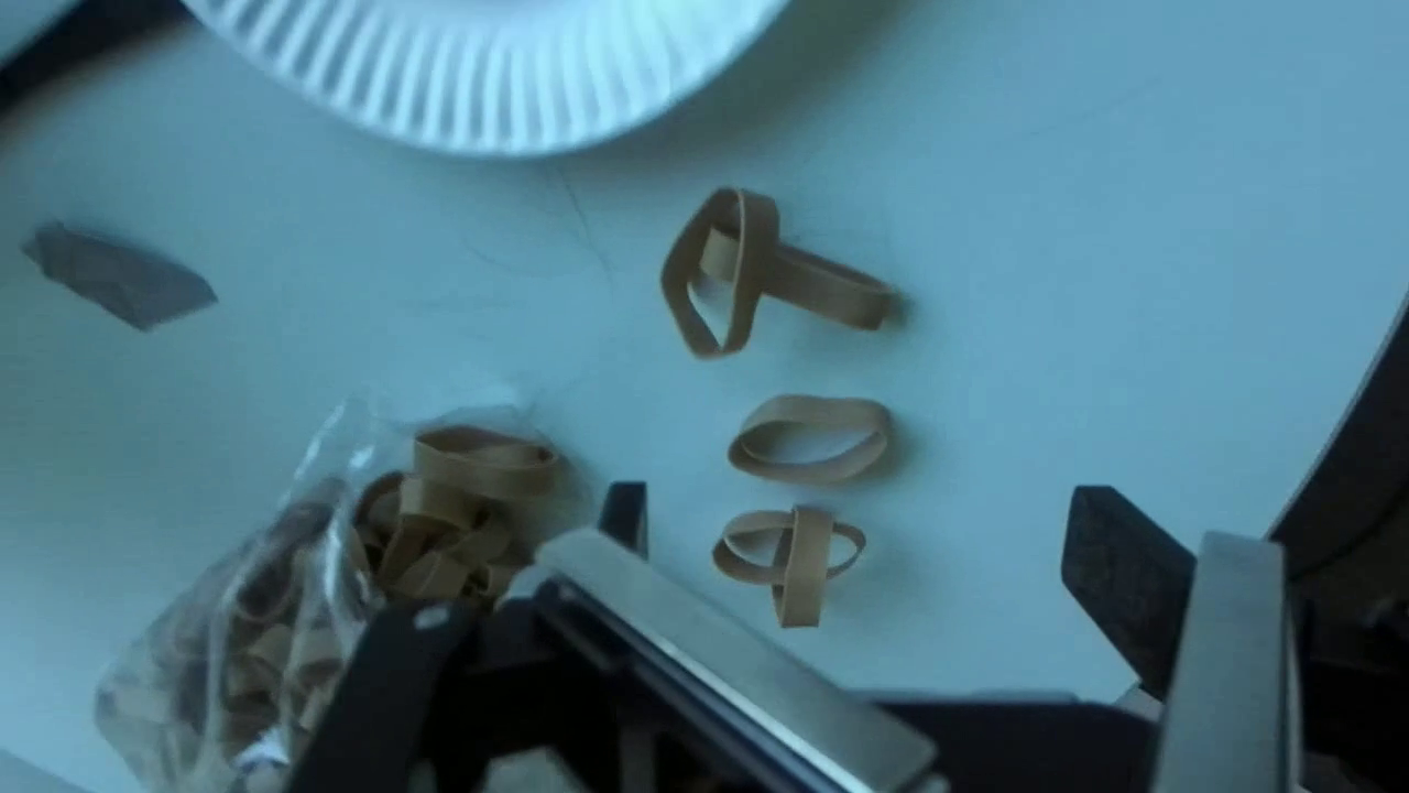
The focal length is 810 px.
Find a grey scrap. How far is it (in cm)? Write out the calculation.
Pixel: (149, 290)
Edges: (31, 239), (193, 312)
Span in pixels = sqrt((193 - 31)^2 + (312 - 239)^2) = 178 px
Real span: about 6.7 cm
Depth = focal length * real span / span in pixels = 810 * 6.7 / 178 = 30.5 cm
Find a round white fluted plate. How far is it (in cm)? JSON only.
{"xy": [491, 78], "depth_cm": 23.1}
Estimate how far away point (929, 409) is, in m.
0.27
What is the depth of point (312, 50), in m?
0.23
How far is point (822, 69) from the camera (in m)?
0.22
